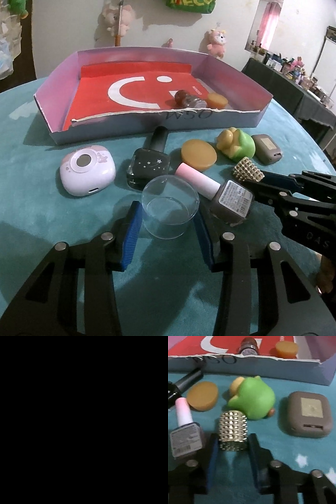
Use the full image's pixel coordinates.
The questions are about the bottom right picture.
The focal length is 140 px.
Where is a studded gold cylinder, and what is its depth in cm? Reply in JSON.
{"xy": [233, 430], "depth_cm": 11.4}
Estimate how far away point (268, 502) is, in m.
0.09
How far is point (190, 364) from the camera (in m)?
0.19
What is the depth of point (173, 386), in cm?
16.7
